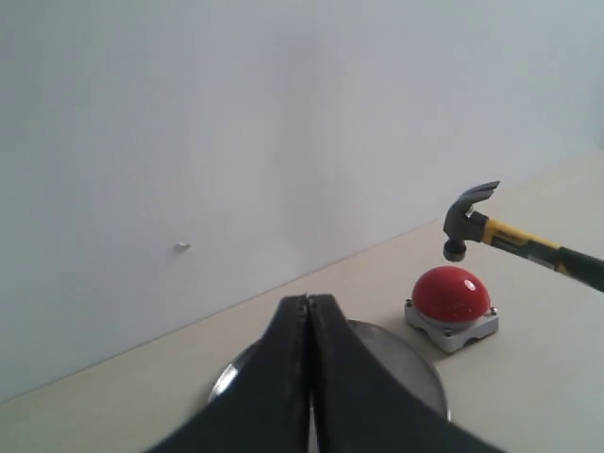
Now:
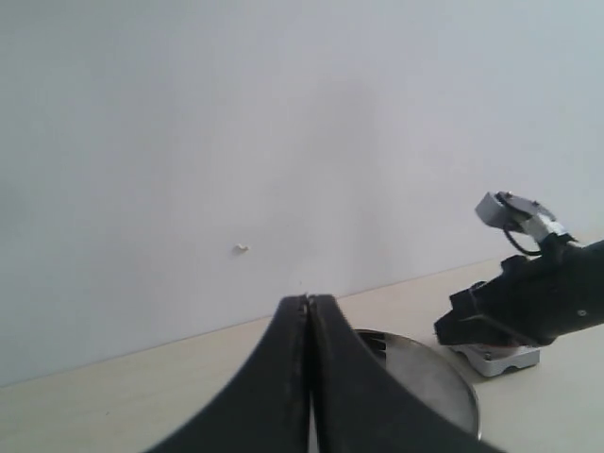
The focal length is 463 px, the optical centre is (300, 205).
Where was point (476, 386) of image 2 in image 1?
[437, 365]
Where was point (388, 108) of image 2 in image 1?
[323, 76]
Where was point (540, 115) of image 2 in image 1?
[481, 67]
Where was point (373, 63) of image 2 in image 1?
[301, 28]
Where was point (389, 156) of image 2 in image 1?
[329, 128]
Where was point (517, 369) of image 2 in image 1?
[477, 339]
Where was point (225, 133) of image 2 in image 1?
[142, 125]
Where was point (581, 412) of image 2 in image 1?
[543, 380]
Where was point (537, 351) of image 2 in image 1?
[496, 319]
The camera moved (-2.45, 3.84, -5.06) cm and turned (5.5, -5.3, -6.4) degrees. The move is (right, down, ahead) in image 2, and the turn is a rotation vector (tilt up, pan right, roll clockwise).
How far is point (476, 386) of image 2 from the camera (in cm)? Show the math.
Match in image 1: (437, 365)
Lens distortion: small
Corrected for the turn = (437, 365) rotated by (-5.5, 5.3, 6.4) degrees = (469, 441)
Disparity in y = 441 − 386 = 55 px
Pixels from centre = 441 − 205 = 236 px
Depth = (focal length × move down − pixels from centre × move ahead) ÷ disparity = (463 × 3.84 − 236 × (-5.06)) ÷ 55 = (1777.92 − (-1194.16)) ÷ 55 = 2972.08 ÷ 55 = 54.0 cm
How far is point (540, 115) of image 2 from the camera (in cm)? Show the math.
Match in image 1: (481, 67)
Lens distortion: small
Corrected for the turn = (481, 67) rotated by (-5.5, 5.3, 6.4) degrees = (540, 133)
Disparity in y = 133 − 115 = 18 px
Pixels from centre = 133 − 205 = -72 px
Depth = (focal length × move down − pixels from centre × move ahead) ÷ disparity = (463 × 3.84 − (-72) × (-5.06)) ÷ 18 = (1777.92 − 364.32) ÷ 18 = 1413.6 ÷ 18 = 78.5 cm
